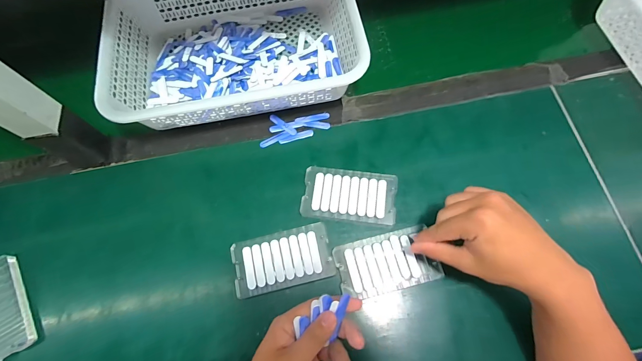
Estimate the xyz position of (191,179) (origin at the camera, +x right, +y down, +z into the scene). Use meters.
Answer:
(-0.183, -0.002, 0.435)

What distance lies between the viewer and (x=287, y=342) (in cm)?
29.6

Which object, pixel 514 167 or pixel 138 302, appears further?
pixel 514 167

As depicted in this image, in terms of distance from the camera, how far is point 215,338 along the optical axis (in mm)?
356

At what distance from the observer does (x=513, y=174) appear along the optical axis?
1.376 feet

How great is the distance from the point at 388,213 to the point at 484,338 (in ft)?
0.58

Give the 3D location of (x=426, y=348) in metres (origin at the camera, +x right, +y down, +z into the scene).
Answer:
(0.120, 0.192, 0.351)

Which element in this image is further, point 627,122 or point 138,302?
point 627,122

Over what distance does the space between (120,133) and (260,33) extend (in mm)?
272

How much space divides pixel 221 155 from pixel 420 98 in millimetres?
308

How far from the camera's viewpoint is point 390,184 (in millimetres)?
408

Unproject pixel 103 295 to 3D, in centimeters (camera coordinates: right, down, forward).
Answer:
(-27.1, 14.3, 38.3)

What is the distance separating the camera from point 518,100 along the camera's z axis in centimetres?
45.9

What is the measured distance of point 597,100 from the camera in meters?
0.44

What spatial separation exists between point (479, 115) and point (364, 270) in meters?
0.28

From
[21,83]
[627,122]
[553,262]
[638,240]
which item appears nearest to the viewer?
[553,262]

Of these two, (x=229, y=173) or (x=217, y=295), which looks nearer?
(x=217, y=295)

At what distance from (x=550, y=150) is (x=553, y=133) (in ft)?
0.09

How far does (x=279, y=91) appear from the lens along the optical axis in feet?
1.49

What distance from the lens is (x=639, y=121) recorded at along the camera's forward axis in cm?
43.4

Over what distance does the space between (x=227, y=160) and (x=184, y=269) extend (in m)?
0.15

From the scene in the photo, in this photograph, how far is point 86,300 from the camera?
0.38 metres

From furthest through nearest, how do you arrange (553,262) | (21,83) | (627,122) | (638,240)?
(627,122)
(638,240)
(21,83)
(553,262)
